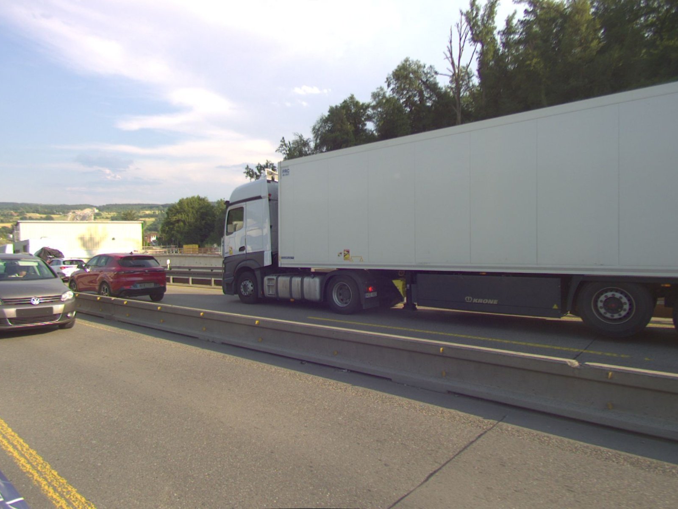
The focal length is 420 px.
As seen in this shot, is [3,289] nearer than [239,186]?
Yes

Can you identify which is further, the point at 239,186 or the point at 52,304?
the point at 239,186

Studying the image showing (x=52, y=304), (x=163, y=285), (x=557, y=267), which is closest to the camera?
(x=557, y=267)

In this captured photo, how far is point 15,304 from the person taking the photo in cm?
795

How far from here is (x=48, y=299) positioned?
8.46m

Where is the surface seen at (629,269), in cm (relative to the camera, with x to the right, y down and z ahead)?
(458, 22, 695)

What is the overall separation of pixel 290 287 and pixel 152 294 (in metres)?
4.34

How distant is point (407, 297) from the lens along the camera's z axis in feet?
36.9

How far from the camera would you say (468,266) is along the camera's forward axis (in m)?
8.54

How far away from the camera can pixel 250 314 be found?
10699 millimetres

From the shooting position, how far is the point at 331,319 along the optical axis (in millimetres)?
9701

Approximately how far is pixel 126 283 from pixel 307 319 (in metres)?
5.86

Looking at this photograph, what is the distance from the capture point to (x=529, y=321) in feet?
27.1

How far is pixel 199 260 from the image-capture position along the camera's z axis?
78.5 metres

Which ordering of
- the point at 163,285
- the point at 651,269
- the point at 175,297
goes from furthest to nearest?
the point at 175,297 > the point at 163,285 > the point at 651,269

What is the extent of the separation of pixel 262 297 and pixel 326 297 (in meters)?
2.37

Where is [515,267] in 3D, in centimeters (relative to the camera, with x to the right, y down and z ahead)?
(325, 23, 801)

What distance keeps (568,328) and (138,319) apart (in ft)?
28.3

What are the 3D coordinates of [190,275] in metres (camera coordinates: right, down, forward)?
(-7.46, 1.02, 20.88)

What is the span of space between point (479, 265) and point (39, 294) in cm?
895

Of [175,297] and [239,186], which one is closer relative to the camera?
[239,186]

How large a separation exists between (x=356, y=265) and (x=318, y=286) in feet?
4.45

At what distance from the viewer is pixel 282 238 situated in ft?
38.0
